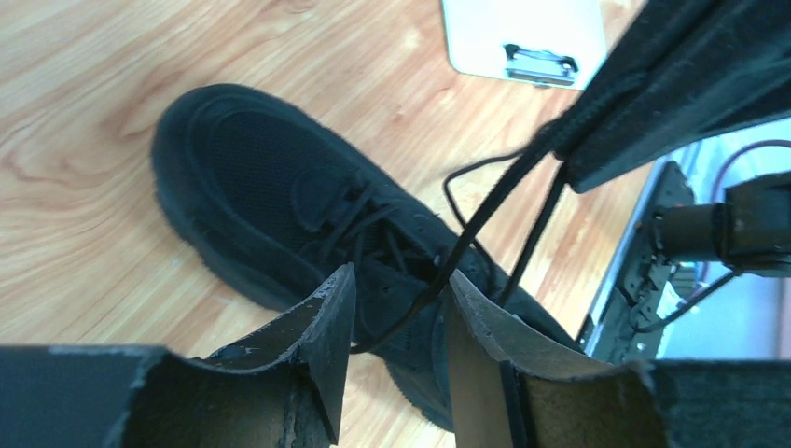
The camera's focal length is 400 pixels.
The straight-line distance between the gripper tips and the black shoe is 6.1 cm.
